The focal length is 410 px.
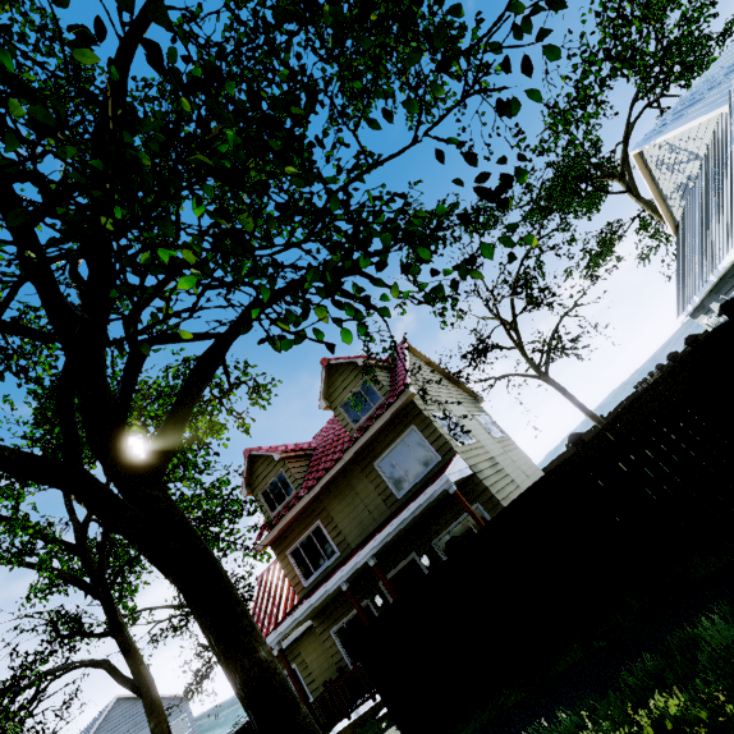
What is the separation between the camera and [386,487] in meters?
13.4

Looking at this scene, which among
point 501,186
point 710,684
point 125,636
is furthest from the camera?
point 125,636

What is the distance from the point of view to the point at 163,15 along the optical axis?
192 cm

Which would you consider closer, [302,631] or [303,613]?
[303,613]

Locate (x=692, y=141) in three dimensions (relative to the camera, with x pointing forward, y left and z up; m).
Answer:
(14.53, -11.97, 8.28)

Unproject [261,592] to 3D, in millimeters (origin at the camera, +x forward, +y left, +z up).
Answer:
(19247, 4845, -10452)

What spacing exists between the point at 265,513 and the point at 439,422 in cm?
777

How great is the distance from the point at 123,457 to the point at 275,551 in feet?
36.4

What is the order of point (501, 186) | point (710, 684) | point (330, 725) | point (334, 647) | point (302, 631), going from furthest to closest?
point (302, 631) → point (334, 647) → point (330, 725) → point (710, 684) → point (501, 186)

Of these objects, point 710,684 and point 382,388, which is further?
point 382,388

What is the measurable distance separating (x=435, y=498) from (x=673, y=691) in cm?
703

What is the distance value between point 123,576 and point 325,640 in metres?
11.7

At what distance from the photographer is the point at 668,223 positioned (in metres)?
20.2

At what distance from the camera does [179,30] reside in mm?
6797

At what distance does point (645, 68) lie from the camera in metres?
21.7

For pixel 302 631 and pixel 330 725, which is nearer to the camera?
pixel 330 725

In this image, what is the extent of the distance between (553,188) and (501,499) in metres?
15.2

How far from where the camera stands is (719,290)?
15.3m

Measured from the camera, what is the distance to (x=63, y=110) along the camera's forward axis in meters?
2.79

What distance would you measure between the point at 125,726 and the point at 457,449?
130 ft

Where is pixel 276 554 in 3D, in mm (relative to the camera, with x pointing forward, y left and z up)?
(15440, 3327, -6980)

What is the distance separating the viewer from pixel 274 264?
140 inches

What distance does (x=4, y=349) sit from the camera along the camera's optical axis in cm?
957
